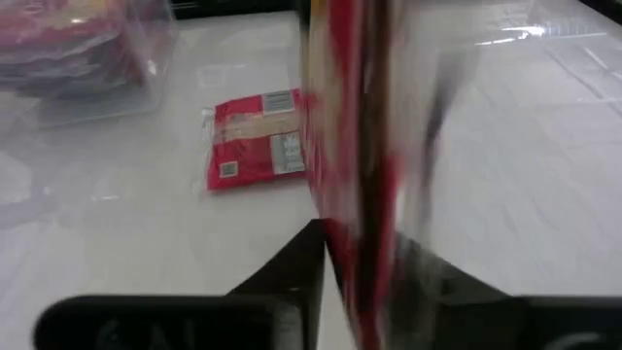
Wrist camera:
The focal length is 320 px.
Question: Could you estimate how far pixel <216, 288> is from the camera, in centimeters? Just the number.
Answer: 18.4

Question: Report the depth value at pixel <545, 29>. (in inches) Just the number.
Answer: 14.4

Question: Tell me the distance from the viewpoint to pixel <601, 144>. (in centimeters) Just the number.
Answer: 24.2

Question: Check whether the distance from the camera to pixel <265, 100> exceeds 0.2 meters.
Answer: yes

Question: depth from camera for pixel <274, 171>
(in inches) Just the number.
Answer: 8.9

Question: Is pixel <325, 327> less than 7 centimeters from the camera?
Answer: no

